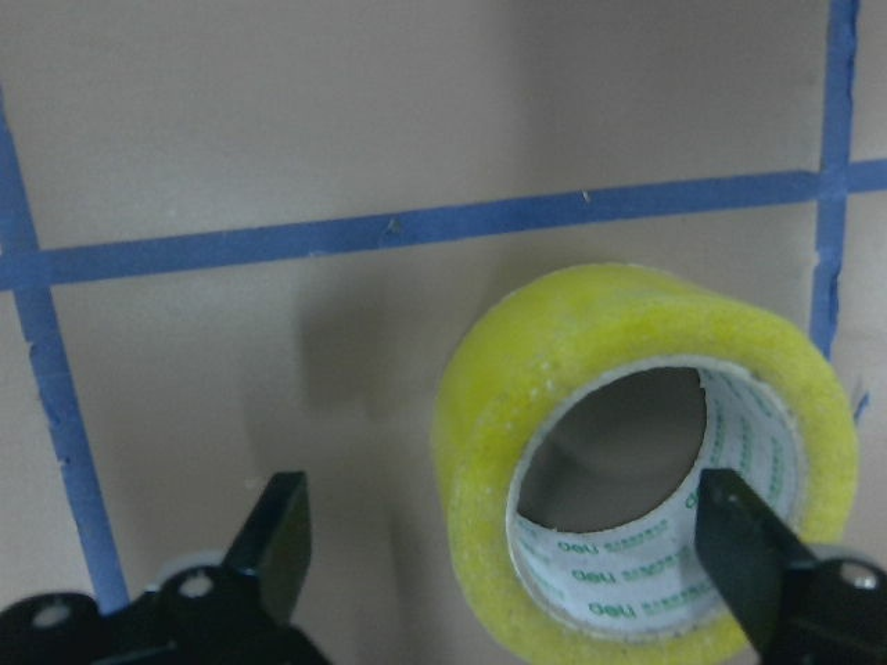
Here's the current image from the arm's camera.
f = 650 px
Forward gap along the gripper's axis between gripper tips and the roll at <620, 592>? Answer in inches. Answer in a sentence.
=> The approach-axis offset between the TCP and the roll at <620, 592> is 0.9 in.
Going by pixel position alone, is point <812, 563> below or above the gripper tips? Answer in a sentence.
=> In the picture, point <812, 563> is below the gripper tips.
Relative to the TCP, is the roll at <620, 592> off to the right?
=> yes
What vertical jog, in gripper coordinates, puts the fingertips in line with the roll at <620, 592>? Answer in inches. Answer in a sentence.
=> The up/down offset of the roll at <620, 592> from the tool axis, in gripper coordinates, is 1.7 in down.
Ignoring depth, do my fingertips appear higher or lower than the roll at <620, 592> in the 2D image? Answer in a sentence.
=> The fingertips are higher in the 2D image.
